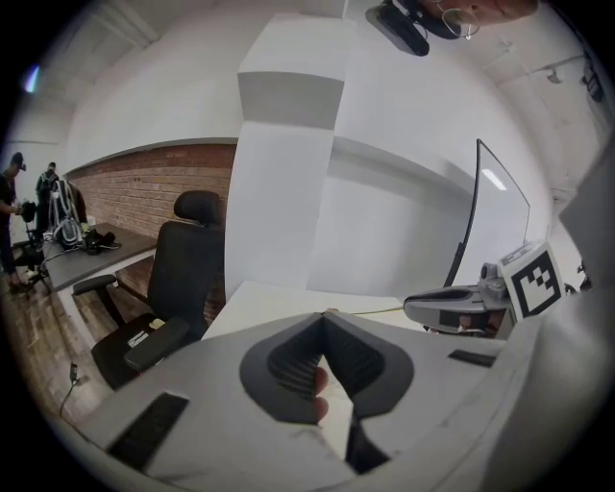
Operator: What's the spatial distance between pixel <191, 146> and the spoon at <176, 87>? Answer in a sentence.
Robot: There isn't a spoon in this view.
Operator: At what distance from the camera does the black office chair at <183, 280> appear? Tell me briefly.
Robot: 57.4 centimeters or so.
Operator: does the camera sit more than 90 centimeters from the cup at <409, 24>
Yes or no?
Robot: The camera can't see the cup from here.
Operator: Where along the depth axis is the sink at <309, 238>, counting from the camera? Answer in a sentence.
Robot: There isn't a sink in this view.
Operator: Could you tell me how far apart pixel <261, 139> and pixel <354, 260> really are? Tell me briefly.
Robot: Straight line: 75.2 centimeters.
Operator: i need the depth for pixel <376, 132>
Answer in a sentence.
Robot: The camera is 51.0 centimeters from pixel <376, 132>.
